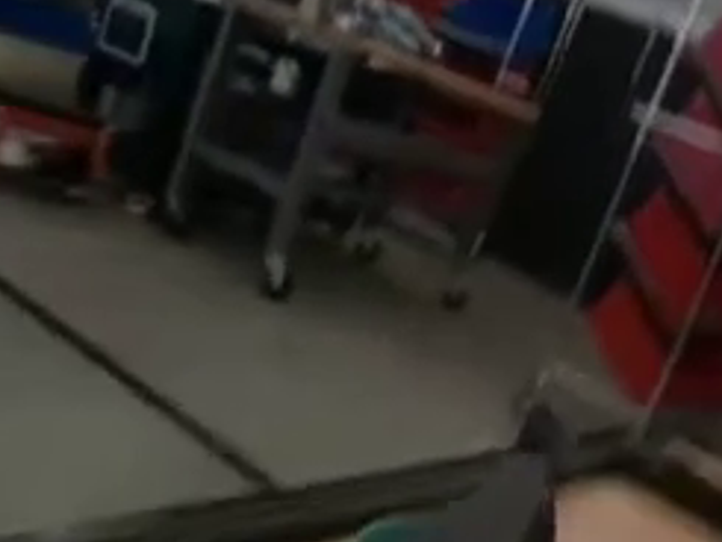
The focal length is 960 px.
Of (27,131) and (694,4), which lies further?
(694,4)

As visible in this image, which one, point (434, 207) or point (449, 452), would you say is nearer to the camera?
point (449, 452)

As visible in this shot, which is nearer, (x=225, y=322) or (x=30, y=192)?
(x=225, y=322)

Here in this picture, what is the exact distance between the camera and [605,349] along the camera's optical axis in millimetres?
3062

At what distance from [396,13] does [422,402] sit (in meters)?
2.06

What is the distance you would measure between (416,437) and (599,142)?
2283 mm

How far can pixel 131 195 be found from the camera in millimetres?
3951

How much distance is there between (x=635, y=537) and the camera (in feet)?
2.24

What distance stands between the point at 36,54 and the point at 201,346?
9.519ft

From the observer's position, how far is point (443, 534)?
83 millimetres

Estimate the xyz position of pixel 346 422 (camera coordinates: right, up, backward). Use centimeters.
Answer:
(-3.1, -41.8, -268.7)

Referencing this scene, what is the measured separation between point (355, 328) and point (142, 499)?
1.55 metres

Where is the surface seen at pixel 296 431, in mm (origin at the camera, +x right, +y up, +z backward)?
(-155, -416, -2552)

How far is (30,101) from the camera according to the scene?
3816 mm

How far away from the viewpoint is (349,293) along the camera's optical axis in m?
3.91

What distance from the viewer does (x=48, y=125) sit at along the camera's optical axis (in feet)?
12.27

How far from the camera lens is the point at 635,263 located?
9.774ft

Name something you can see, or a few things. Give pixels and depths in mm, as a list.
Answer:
- wheeled workbench (340, 122): 3620 mm
